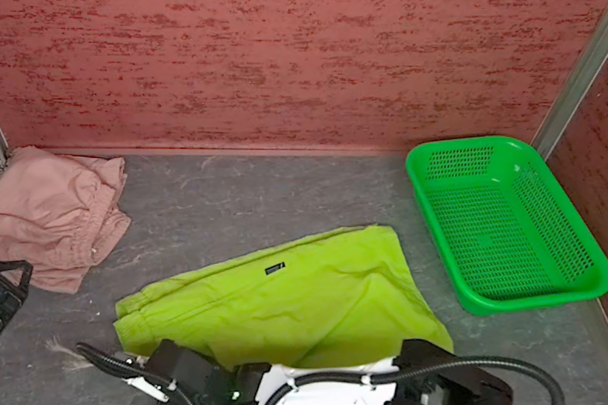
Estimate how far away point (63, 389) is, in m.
0.904
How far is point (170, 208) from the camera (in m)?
1.141
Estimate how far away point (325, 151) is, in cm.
129.1
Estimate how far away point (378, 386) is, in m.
0.526
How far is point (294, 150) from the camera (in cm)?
126.8
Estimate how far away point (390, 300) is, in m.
0.984
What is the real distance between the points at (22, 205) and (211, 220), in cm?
37.2
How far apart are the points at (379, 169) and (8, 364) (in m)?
0.816
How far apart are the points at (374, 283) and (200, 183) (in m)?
0.414
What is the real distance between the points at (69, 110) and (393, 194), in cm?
70.4
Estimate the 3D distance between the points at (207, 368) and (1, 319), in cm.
24.4
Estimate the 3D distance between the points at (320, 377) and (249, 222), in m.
0.561
